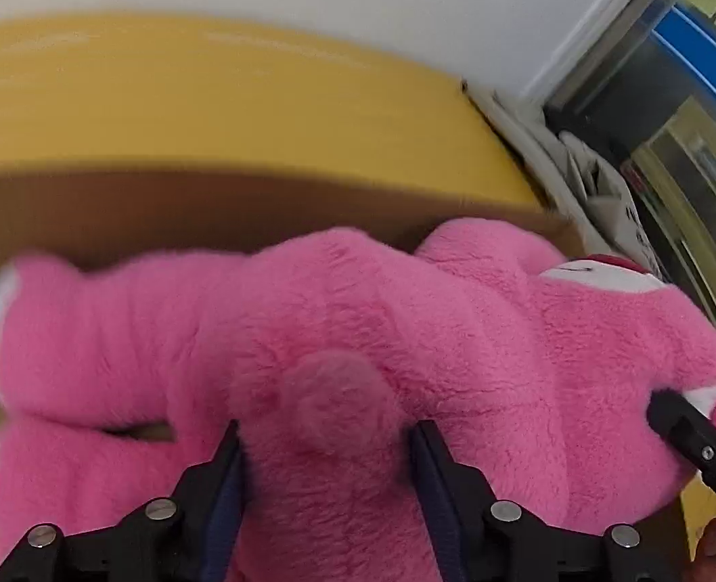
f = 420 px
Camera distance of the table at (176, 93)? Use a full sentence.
The distance from the camera to the table at (176, 93) is 31.1 centimeters.
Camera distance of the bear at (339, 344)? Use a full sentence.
The distance from the camera to the bear at (339, 344) is 11.5 centimeters.
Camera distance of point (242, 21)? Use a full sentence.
The distance from the camera to point (242, 21) is 45.0 centimeters.
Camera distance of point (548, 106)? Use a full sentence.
The distance from the camera to point (548, 106) is 67.2 centimeters.
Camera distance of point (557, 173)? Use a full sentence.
The distance from the camera to point (557, 173) is 52.0 centimeters.
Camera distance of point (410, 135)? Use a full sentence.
The distance from the camera to point (410, 135) is 43.7 centimeters.
